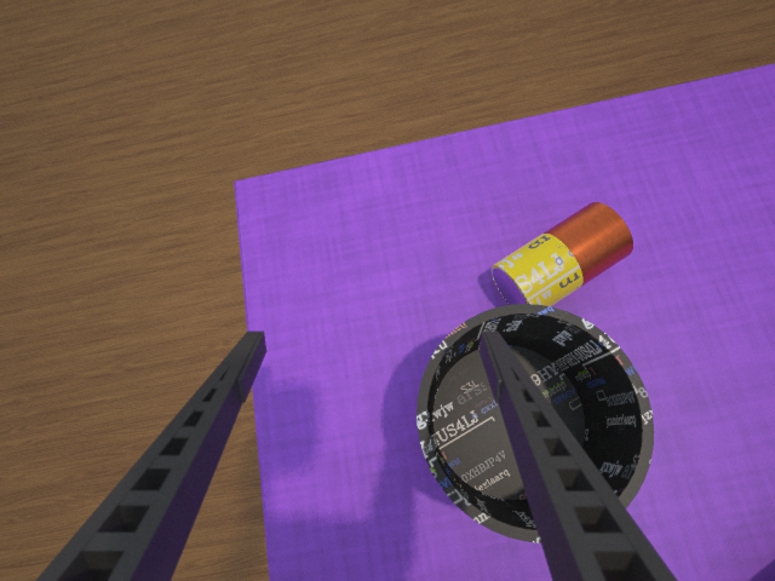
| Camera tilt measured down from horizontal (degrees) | 72 deg |
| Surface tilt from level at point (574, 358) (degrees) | 88 deg |
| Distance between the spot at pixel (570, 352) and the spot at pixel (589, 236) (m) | 0.06 m |
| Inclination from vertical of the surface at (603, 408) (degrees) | 2 deg |
